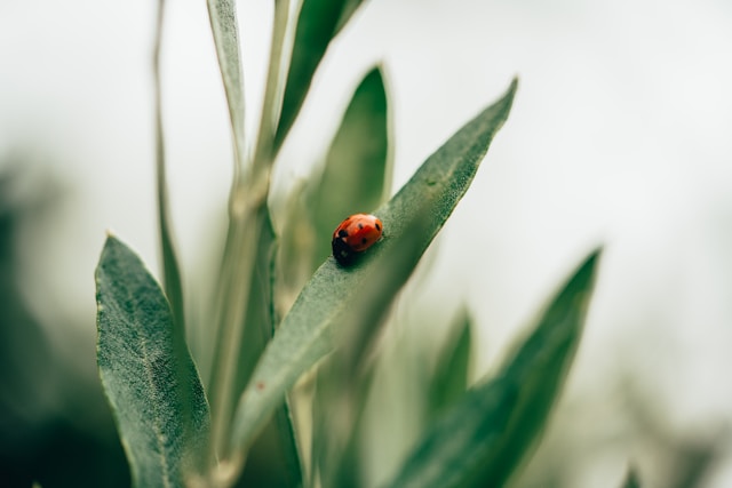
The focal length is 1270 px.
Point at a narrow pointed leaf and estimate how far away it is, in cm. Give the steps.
Pixel: (347, 282)
Edges: (233, 440), (515, 80)
Apparent size = √((515 - 233)² + (440 - 80)²) = 457 px
True size ≈ 4.8 cm
Depth = focal length · true size / apparent size = 1270 · 4.8 / 457 = 13.3 cm
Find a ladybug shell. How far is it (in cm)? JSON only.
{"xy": [355, 236], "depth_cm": 14.1}
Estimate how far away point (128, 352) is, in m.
0.127
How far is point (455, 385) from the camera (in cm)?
18.1
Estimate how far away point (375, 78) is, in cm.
16.1
